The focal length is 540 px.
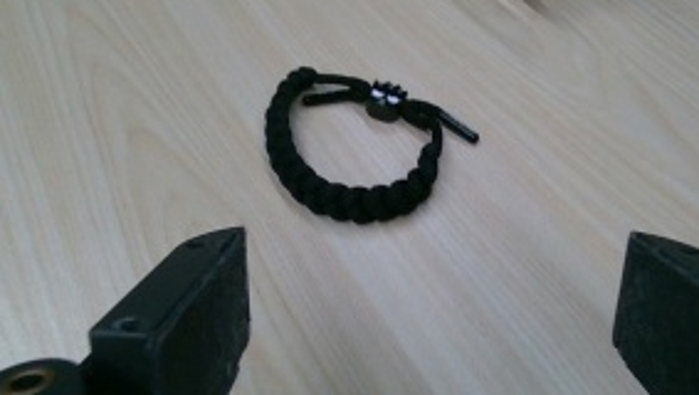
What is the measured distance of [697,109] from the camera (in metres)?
0.210

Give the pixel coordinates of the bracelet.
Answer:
(351, 146)

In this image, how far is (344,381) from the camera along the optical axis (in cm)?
15.4

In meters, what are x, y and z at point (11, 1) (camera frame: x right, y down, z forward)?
(-0.153, -0.089, 0.254)

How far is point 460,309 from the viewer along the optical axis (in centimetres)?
16.5

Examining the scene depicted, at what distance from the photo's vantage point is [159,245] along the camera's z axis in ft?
0.591

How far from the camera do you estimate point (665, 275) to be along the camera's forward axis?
8.2cm

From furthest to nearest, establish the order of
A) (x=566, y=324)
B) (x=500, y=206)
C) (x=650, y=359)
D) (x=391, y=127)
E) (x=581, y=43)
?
(x=581, y=43) → (x=391, y=127) → (x=500, y=206) → (x=566, y=324) → (x=650, y=359)

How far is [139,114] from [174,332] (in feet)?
0.539

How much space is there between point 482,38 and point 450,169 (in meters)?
0.076

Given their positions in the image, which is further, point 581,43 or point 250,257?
point 581,43

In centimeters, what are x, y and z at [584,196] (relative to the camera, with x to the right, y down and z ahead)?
(8.4, 0.0, 18.8)

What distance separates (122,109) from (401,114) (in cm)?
10.8

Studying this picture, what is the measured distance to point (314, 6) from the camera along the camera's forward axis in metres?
0.250

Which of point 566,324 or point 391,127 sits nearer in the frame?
point 566,324

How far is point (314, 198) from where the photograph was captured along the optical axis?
0.603ft

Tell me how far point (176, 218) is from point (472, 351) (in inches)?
4.22

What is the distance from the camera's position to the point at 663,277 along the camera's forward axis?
0.082 m
